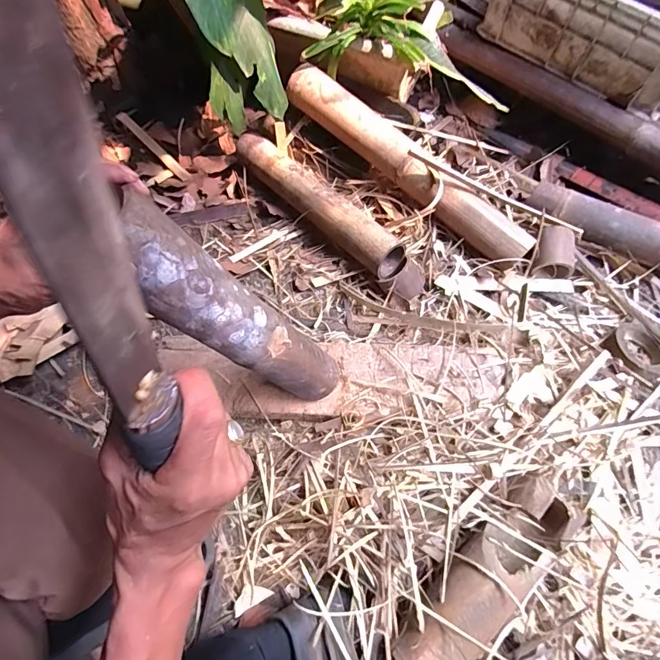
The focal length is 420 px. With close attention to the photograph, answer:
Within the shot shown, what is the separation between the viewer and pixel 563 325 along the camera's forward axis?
716mm

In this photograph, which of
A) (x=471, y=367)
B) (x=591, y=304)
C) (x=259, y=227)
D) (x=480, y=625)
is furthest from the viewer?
(x=259, y=227)

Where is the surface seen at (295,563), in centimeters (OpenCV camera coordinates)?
(-4.8, 32.8, 58.8)

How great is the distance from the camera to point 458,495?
564 millimetres

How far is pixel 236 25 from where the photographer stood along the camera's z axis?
728mm

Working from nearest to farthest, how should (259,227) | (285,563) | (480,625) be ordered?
(480,625)
(285,563)
(259,227)

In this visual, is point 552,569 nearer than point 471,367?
Yes

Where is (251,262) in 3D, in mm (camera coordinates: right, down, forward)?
(-151, -129, 798)

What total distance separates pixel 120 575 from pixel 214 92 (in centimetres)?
82.3

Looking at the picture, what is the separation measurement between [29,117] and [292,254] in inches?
27.99

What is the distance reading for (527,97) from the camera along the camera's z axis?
2.774 ft

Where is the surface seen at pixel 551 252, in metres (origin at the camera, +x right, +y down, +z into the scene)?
(0.388, -0.135, 0.733)

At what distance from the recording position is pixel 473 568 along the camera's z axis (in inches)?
20.24

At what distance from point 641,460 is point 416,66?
745mm

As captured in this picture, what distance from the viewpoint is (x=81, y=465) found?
31.6 cm

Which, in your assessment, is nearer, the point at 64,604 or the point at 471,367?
the point at 64,604

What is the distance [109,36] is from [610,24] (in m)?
1.09

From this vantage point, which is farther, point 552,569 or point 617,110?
point 617,110

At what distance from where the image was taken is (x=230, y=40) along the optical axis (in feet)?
2.28

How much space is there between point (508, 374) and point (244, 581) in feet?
1.59

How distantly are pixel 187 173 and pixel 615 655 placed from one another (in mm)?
1093

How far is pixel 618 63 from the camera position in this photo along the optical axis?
2.445ft

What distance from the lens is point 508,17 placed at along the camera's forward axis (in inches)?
32.06
